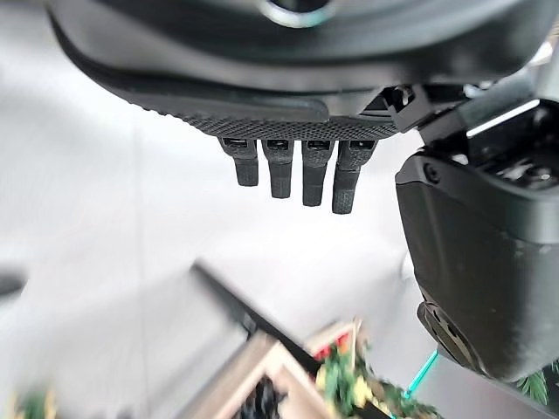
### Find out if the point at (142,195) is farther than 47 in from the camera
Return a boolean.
False

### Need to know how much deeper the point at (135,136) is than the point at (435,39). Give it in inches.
20.4

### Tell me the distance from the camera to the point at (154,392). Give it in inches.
28.7

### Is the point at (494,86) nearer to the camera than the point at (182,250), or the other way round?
point at (494,86)

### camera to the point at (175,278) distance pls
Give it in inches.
27.6

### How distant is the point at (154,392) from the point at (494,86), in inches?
37.1

